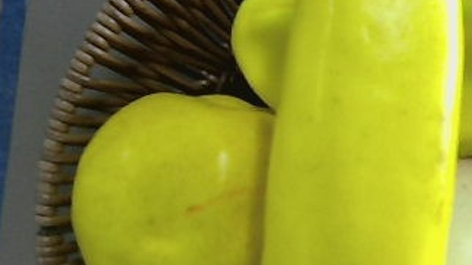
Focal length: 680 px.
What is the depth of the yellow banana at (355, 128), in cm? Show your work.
Actual span ≈ 3.9 cm
Edges: (276, 123), (456, 136)
Apparent span = √((456 − 276)² + (136 − 123)²) = 180 px
Distance = focal length × actual span ÷ apparent span = 680 × 3.9 ÷ 180 = 14.7 cm
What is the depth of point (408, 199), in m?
0.139
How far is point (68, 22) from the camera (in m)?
0.253
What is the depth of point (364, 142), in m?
0.141
